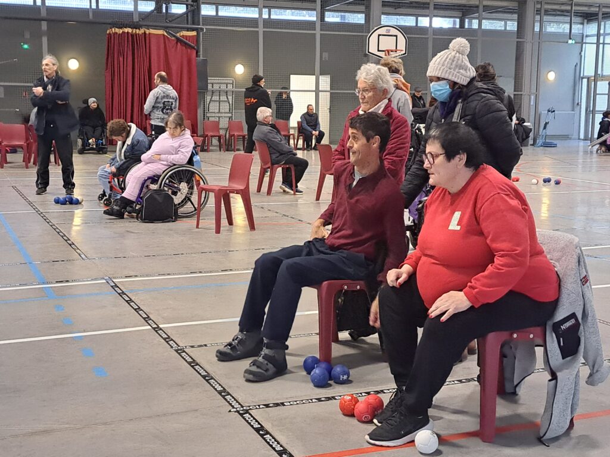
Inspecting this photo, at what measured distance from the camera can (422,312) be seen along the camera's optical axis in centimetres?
278

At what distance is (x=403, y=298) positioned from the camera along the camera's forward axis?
2.80 m

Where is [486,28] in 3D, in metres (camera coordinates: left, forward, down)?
(-5.87, 24.12, -6.48)

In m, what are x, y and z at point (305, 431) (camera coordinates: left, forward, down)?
(0.00, 2.72, 0.74)

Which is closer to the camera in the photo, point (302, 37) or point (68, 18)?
point (68, 18)

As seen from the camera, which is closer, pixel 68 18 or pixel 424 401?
pixel 424 401

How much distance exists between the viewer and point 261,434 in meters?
2.70

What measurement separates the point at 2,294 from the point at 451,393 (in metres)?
3.06

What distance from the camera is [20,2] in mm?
18219

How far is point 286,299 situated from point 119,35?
53.7ft

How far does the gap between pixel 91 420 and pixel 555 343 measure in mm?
1730

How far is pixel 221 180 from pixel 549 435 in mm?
9371

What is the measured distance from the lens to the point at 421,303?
2775mm

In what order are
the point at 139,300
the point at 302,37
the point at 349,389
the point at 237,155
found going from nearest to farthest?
the point at 349,389, the point at 139,300, the point at 237,155, the point at 302,37

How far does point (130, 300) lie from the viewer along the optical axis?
4660 mm

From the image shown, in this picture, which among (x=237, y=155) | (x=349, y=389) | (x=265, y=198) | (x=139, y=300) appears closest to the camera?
(x=349, y=389)

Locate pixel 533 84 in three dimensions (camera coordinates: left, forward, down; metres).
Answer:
(-7.35, 24.00, -4.63)

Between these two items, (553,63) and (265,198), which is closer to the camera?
(265,198)

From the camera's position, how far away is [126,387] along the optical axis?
3.17m

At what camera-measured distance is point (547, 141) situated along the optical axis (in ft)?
77.8

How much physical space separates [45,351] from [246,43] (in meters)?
18.1

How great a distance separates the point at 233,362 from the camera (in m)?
3.50

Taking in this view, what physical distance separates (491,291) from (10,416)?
186 cm
